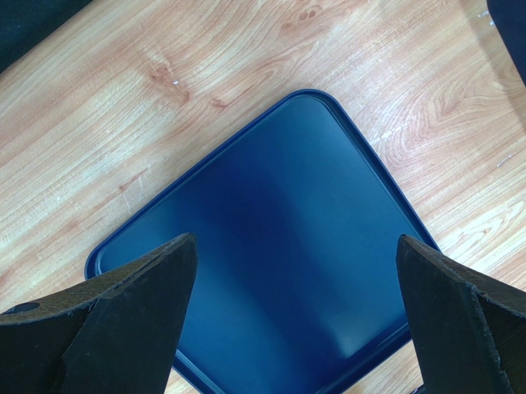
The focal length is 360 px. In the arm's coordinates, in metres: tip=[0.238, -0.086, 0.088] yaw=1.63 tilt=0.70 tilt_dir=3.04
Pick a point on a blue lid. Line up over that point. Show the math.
Blue lid: at (256, 164)
Spot straight below the gripper: (280, 207)
Offset right in the image ≈ -0.015 m
Offset up in the image ≈ 0.027 m
Image right, in the arm's axes = (cos(yaw), sin(yaw)) = (cos(1.63), sin(1.63)) = (-0.059, 0.998)
Image up, in the arm's axes = (-sin(yaw), cos(yaw)) = (-0.998, -0.059)
Move = offset right * image right + offset up * image up = -0.015 * (-0.059, 0.998) + 0.027 * (-0.998, -0.059) = (-0.026, -0.017) m
Target = tip + move = (0.238, -0.086) + (-0.026, -0.017) = (0.212, -0.103) m
Length of the move = sqrt((-0.026)^2 + (-0.017)^2) = 0.031 m
Lined up already (within 0.02 m)? 0.031 >= 0.02, so no
